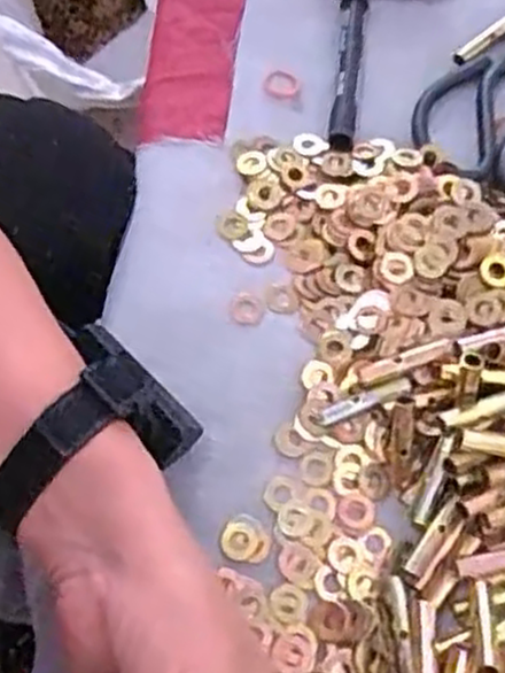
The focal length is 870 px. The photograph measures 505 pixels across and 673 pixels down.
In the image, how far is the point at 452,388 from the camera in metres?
0.407

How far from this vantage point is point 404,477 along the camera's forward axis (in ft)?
1.359

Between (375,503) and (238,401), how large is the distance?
0.259ft

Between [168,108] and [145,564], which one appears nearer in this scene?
[145,564]

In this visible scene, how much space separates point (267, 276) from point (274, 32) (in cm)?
15.3

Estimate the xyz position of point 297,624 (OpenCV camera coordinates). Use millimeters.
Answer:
(19, 124, 381)

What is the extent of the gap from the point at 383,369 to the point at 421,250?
0.217ft

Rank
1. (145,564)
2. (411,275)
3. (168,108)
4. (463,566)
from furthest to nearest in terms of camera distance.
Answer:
(168,108) → (411,275) → (463,566) → (145,564)

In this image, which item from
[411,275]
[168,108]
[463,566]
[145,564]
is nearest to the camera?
[145,564]

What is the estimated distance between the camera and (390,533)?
0.405 metres

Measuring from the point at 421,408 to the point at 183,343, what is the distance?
0.116 m

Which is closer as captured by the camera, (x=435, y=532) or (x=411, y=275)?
(x=435, y=532)

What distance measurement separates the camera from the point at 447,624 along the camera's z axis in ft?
1.278

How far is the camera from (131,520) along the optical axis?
0.324 metres

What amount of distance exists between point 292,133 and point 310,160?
20 millimetres

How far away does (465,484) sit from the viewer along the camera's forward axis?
0.402 meters

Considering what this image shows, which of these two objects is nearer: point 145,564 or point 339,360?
point 145,564

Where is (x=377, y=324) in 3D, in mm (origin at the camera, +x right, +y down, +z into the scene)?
(60, -6, 426)

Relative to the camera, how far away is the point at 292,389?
42.0 centimetres

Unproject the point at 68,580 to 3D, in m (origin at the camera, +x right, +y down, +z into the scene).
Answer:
(-0.071, 0.094, 0.333)

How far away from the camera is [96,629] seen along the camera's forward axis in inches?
12.84

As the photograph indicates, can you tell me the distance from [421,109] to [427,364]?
15.9cm

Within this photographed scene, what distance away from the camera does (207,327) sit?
428mm
